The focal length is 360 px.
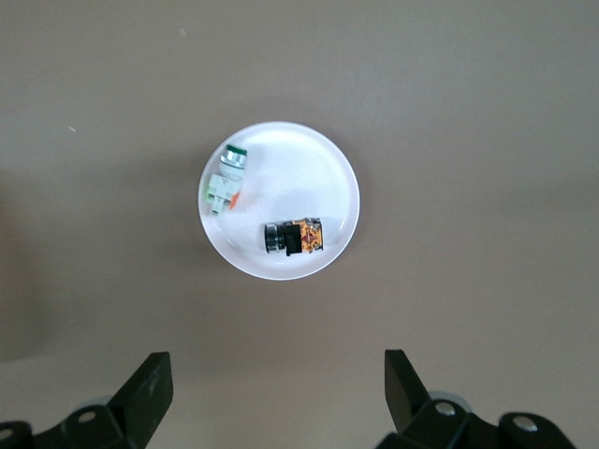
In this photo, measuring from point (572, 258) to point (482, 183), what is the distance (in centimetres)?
15.9

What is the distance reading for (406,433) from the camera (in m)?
0.09

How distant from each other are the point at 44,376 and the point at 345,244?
456 millimetres

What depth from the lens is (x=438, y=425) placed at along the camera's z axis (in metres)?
0.10

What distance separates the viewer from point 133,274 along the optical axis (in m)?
0.46

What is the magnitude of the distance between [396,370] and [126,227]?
40.3 cm

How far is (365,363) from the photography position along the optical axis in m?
0.49

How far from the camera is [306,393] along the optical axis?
50.6 cm

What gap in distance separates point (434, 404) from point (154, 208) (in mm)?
401

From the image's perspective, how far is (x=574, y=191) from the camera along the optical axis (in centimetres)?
43.0

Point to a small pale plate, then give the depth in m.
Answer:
[344,173], 0.417 m

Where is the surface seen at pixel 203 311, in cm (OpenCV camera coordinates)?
(-12.8, 11.3, 47.3)

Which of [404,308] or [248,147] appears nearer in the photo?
[248,147]

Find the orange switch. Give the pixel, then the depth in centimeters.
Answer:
[293, 238], 41.8 centimeters

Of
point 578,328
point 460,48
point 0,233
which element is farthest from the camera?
point 578,328

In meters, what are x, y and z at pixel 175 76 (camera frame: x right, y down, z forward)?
(-0.139, -0.165, 0.396)

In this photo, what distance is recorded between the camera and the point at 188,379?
50.0cm

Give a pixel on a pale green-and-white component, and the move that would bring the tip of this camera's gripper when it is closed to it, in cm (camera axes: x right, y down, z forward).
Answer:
(225, 182), offset (-7.2, -10.6, 22.8)

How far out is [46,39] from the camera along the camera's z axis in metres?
0.39

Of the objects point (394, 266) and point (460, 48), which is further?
point (394, 266)
